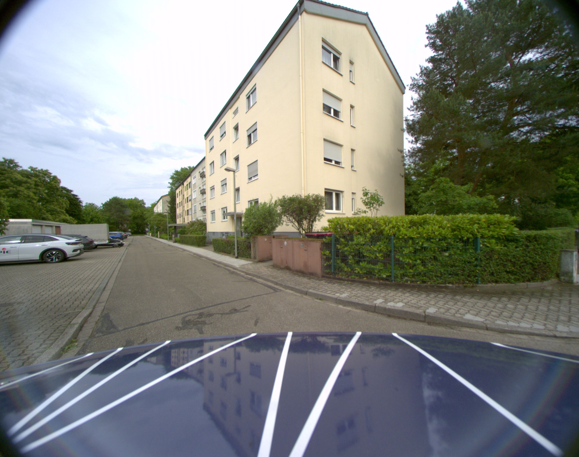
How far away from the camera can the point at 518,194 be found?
34.6 feet

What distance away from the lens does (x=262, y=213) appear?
30.9 feet

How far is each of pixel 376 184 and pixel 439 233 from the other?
10.6 m

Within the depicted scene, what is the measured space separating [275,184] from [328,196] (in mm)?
3360

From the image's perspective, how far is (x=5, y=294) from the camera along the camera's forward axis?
19.9ft

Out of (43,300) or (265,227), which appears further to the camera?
(265,227)

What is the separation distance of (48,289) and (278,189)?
10150 millimetres

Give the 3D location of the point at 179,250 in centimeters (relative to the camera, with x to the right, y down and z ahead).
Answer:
(-939, 171, 1715)

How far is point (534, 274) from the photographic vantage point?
14.3 ft

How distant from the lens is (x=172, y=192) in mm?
61170

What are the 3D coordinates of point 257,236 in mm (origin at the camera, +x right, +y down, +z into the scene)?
(-1585, 261, 9853)

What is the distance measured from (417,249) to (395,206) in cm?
1263

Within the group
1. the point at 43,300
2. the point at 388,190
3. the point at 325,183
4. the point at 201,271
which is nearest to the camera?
the point at 43,300

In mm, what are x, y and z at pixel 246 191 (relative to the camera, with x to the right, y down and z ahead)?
(-3515, -3135, 16091)

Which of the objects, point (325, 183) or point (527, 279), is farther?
point (325, 183)

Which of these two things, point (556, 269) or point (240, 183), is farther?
point (240, 183)

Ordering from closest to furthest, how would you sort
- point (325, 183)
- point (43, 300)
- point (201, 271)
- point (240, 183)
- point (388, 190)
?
point (43, 300) → point (201, 271) → point (325, 183) → point (388, 190) → point (240, 183)

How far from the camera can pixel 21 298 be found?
557 cm

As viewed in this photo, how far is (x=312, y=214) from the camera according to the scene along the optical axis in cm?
709

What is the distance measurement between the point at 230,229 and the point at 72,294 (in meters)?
13.4

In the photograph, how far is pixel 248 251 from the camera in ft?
30.9

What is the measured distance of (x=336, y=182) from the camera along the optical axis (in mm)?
11725

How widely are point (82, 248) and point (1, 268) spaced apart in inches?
117
